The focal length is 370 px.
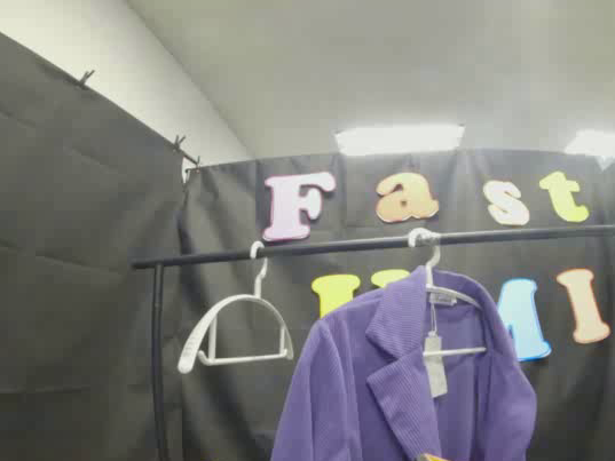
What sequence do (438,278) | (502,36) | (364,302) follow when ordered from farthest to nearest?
(502,36) → (438,278) → (364,302)

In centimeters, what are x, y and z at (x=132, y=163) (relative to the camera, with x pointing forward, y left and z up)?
(130.8, 68.3, 32.2)

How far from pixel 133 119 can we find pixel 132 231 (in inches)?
22.55

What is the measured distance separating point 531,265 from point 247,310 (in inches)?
38.32

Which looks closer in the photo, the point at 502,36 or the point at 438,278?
the point at 438,278

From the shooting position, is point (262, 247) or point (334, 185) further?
point (334, 185)

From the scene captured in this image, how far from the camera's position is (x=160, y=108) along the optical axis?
77.11 inches

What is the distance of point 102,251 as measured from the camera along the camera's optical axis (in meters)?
1.05

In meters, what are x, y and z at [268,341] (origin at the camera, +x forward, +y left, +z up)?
(1.144, 0.130, -0.411)

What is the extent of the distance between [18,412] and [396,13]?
2.81 meters

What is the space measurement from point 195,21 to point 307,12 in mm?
721

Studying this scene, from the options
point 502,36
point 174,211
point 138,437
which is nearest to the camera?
point 138,437

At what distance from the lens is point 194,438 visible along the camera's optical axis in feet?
3.19

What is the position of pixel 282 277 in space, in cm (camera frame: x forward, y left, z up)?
(128.1, 9.0, -18.7)

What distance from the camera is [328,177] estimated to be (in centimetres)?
146.8

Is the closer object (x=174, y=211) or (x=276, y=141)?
(x=174, y=211)

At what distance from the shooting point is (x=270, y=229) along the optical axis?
1406mm

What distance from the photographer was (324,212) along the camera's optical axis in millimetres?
1397

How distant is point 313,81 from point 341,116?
1.677 ft

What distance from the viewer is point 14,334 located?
26.06 inches

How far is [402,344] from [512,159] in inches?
50.48

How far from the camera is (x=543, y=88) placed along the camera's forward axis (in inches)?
88.47

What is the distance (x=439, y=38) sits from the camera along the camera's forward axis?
208.6 centimetres
